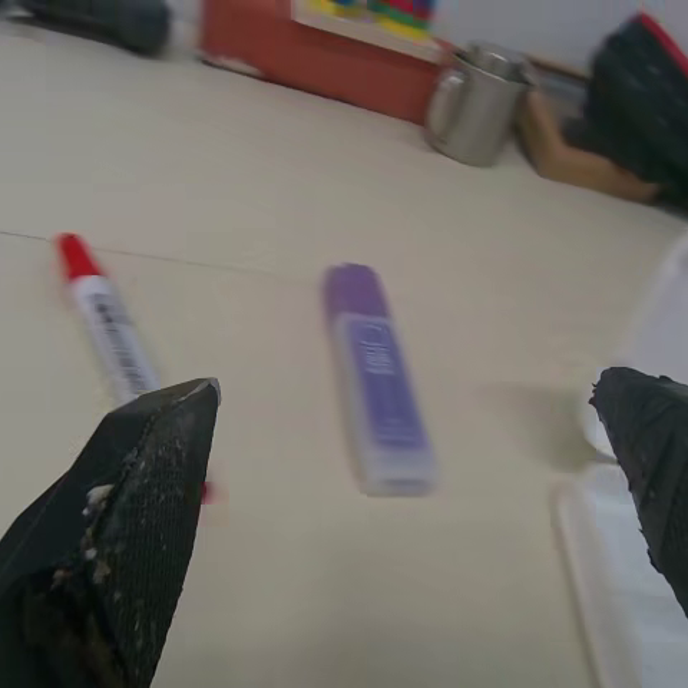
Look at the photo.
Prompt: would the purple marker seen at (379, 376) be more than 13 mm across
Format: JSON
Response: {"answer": true}

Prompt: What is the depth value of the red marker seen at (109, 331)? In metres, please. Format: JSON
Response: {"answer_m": 0.203}

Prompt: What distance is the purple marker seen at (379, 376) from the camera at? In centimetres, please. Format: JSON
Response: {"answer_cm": 21.6}

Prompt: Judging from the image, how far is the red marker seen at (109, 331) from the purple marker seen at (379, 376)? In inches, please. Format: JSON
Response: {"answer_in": 3.9}

